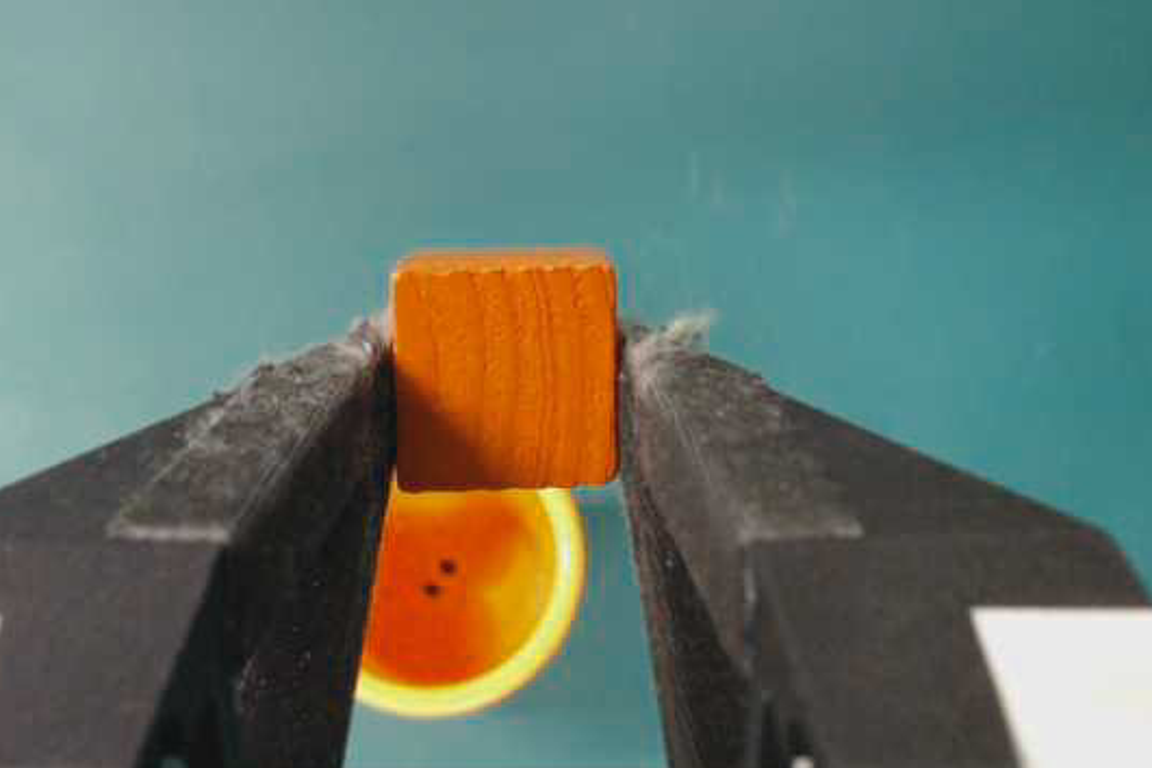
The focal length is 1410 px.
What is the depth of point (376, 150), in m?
0.368
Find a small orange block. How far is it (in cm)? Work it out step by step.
Location: (504, 333)
Endpoints: (396, 370), (615, 368)
Size in the image = sqrt((615 - 396)**2 + (370 - 368)**2) = 219 px
Actual size ~ 2.2 cm
Distance from the camera = focal length * actual size / size in the image = 1410 * 2.2 / 219 = 14.2 cm
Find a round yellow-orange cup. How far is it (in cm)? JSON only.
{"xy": [480, 567], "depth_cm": 31.0}
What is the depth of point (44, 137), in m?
0.366
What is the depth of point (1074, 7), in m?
0.383
